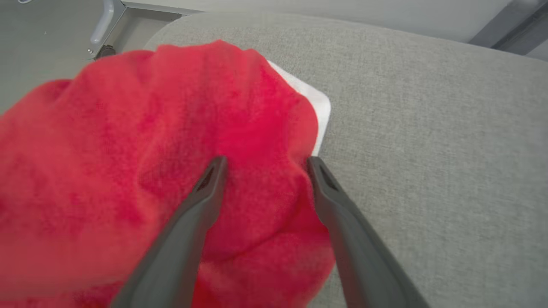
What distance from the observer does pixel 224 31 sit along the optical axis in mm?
211

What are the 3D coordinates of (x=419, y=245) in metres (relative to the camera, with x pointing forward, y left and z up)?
(0.123, -0.089, -0.059)

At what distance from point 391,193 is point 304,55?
0.131 m

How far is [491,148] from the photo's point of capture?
0.441 ft

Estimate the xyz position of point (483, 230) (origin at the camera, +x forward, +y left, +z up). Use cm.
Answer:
(12.0, -12.7, -5.0)

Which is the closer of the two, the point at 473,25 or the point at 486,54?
the point at 486,54

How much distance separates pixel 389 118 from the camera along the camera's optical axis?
0.152 m

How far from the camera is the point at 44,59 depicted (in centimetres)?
83.2

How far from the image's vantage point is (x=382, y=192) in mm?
136

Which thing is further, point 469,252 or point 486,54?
point 486,54

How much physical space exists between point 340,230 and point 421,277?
9.3cm

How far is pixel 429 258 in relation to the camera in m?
0.120

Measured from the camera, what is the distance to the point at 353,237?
67 mm

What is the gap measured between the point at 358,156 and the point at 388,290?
0.102m

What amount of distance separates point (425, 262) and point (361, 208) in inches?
1.81

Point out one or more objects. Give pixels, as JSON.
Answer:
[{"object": "crumpled red garment", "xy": [128, 149]}, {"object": "caster leg", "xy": [105, 26]}]

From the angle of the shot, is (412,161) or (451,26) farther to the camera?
(451,26)

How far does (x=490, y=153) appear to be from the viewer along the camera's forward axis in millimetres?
133
